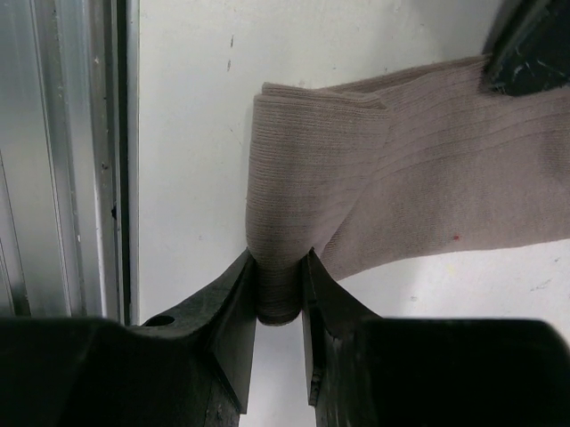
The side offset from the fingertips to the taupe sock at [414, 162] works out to 2 inches to the right.
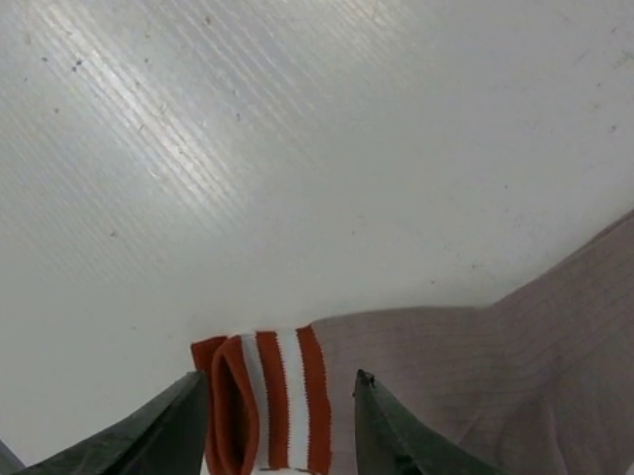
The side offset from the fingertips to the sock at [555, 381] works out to 4 inches to the right.
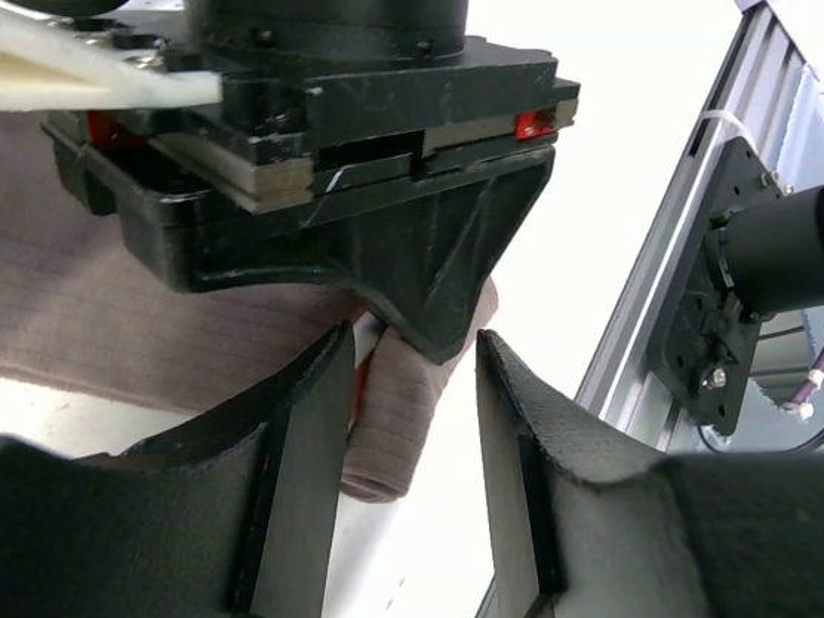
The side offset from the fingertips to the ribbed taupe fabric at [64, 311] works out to 4 inches to the left.
